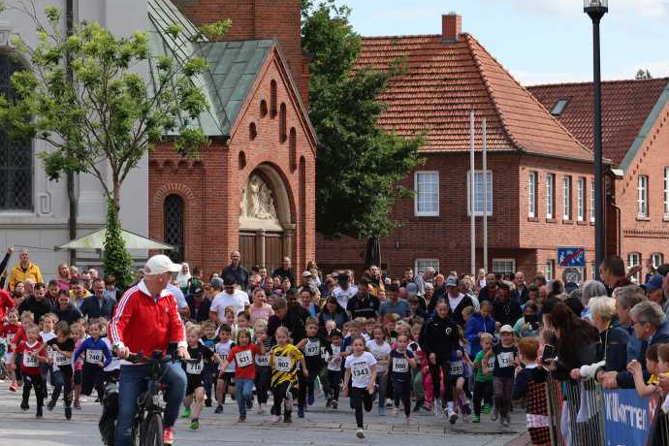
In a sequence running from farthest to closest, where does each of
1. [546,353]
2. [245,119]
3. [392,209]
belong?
[392,209] > [245,119] > [546,353]

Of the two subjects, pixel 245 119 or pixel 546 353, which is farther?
pixel 245 119

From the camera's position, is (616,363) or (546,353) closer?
(616,363)

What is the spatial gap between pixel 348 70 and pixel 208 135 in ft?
45.7

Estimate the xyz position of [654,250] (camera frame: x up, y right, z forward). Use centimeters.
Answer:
(-120, 1380, 7657)

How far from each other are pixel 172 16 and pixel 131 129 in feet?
51.0

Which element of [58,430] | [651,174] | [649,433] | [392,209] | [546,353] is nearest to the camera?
[649,433]

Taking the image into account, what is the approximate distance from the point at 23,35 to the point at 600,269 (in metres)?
25.2

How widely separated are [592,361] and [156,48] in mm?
34509

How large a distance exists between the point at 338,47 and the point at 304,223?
10.5 metres

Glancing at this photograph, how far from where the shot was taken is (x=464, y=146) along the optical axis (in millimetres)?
66148

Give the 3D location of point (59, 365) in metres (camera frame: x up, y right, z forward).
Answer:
(-1.82, -3.52, 22.35)

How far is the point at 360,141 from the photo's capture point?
59330mm

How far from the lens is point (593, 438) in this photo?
13467 mm

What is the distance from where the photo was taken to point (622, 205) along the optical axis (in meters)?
74.4

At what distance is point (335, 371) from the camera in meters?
25.9

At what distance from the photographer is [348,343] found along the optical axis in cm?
2473

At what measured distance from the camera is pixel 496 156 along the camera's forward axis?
65.8 metres

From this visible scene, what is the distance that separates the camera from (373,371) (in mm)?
22390

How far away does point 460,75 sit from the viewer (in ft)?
224

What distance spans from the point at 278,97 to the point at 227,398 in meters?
24.4

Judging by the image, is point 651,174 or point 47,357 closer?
point 47,357

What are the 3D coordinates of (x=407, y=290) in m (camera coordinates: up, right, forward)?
(-1.07, 1.16, 28.05)
